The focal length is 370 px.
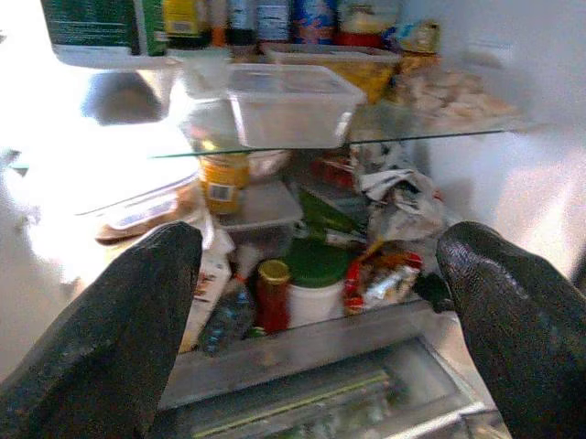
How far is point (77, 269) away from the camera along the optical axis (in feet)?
1.198

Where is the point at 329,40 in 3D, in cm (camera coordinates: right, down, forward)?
(5.5, -24.7, 52.4)

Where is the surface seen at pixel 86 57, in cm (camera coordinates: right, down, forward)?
(-14.5, -11.1, 26.1)

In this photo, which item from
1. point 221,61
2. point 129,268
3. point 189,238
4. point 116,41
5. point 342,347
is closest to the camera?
point 129,268

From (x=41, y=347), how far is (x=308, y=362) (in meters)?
0.505

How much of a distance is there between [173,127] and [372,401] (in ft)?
1.440

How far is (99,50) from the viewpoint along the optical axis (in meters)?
0.259

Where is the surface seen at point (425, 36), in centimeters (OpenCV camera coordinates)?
(17.5, -23.1, 47.7)

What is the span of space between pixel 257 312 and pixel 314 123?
9.94 inches

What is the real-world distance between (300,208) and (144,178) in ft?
0.651

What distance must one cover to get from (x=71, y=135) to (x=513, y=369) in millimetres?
353

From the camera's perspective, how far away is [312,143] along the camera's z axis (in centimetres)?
32.0

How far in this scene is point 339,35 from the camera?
0.527 metres

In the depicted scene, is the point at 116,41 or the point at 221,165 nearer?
the point at 116,41

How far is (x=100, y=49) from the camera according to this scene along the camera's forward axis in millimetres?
259

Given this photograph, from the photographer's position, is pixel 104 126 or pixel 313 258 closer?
pixel 104 126

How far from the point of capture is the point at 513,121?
0.390 metres

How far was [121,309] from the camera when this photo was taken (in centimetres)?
6.1

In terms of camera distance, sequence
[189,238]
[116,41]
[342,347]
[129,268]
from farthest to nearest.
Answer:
1. [342,347]
2. [116,41]
3. [189,238]
4. [129,268]

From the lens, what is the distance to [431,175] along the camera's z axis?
0.519 m

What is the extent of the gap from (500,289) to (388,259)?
42.9 cm

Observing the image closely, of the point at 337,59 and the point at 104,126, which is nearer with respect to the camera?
the point at 104,126

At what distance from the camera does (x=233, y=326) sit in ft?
1.413
